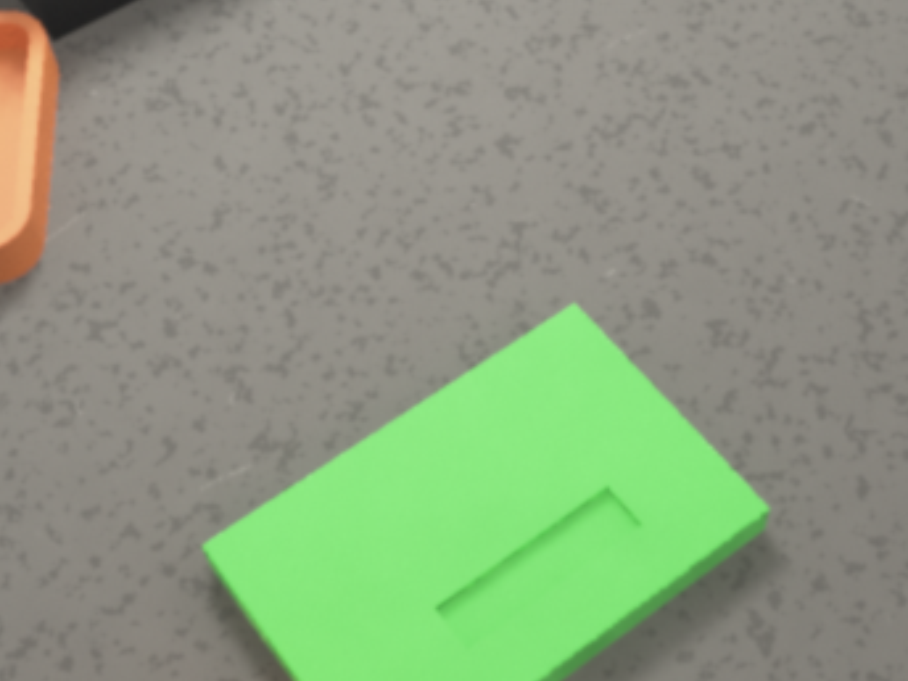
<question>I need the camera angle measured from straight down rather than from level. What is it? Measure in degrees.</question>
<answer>33</answer>
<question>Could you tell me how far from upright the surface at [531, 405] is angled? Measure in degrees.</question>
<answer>90</answer>
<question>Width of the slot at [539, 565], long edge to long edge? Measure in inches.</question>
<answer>0.6</answer>
